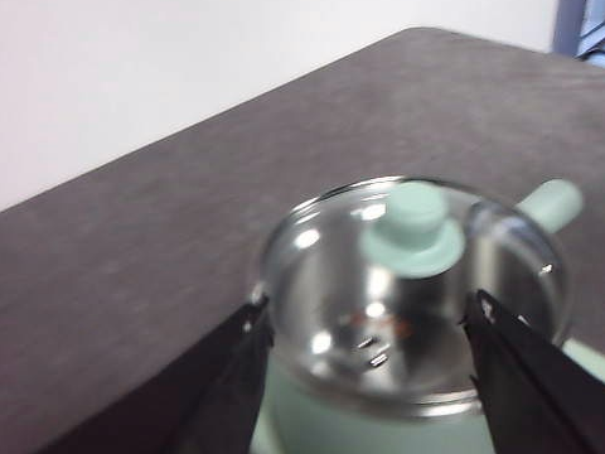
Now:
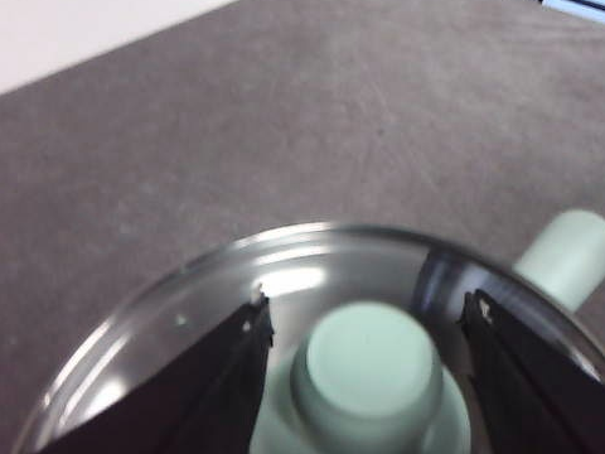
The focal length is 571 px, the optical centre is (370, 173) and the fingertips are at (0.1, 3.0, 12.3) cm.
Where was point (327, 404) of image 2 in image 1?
[397, 210]
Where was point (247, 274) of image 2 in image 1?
[355, 205]
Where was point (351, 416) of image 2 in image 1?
[407, 213]
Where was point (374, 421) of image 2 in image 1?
[418, 215]
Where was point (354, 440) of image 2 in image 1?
[409, 224]
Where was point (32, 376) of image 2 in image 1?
[204, 307]
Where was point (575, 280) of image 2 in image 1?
[549, 215]
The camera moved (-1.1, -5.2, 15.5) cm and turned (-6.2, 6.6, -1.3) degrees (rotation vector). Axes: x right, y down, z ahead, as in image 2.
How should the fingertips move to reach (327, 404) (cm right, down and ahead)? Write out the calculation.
In image 1: (397, 210)
Lens distortion: small
With the camera's turn undone = (397, 210) rotated by (6.2, -6.6, 1.3) degrees = (331, 148)
Parallax in y = 148 - 404 = -256 px
Pixels from centre = 148 - 173 = -25 px
Depth = (focal length × move down - pixels from centre × move ahead) / parallax = (571 × (-5.2) - (-25) × 15.5) / (-256) = (-2969.2 - (-387.5)) / (-256) = -2581.7 / (-256) = 10.1 cm
Right of the camera = (x - centre x) × depth / focal length = (327 - 370) × 10.1 / 571 = -0.8 cm
Down from the camera = (y - centre y) × depth / focal length = (404 - 173) × 10.1 / 571 = 4.1 cm
Offset = (right, down, depth) - fingertips = (-0.8, 4.1, 10.1) - (0.1, 3.0, 12.3) = (-0.9, 1.1, -2.2) cm
Between the fingers? yes
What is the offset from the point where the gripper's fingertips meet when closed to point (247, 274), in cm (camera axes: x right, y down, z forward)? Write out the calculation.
In image 1: (355, 205)
Lens distortion: small
With the camera's turn undone = (355, 205) rotated by (6.2, -6.6, 1.3) degrees = (289, 142)
Parallax in y = 142 - 274 = -132 px
Pixels from centre = 142 - 173 = -31 px
Depth = (focal length × move down - pixels from centre × move ahead) / parallax = (571 × (-5.2) - (-31) × 15.5) / (-132) = (-2969.2 - (-480.5)) / (-132) = -2488.7 / (-132) = 18.9 cm
Right of the camera = (x - centre x) × depth / focal length = (247 - 370) × 18.9 / 571 = -4.1 cm
Down from the camera = (y - centre y) × depth / focal length = (274 - 173) × 18.9 / 571 = 3.3 cm
Offset = (right, down, depth) - fingertips = (-4.1, 3.3, 18.9) - (0.1, 3.0, 12.3) = (-4.2, 0.3, 6.6) cm
Between the fingers? no
